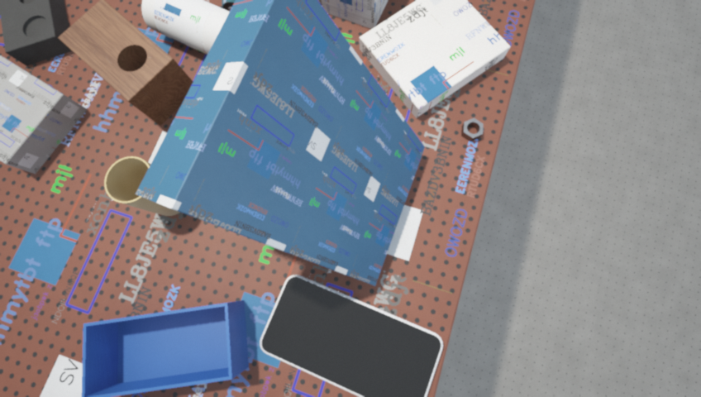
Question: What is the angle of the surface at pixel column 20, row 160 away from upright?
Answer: 0 deg

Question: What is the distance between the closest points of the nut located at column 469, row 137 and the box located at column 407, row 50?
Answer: 3.5 centimetres

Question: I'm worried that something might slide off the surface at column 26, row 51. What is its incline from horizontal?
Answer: 90 deg

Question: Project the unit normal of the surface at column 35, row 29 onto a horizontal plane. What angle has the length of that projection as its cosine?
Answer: 90 deg

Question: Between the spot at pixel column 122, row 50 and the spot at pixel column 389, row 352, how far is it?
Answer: 38.5 centimetres

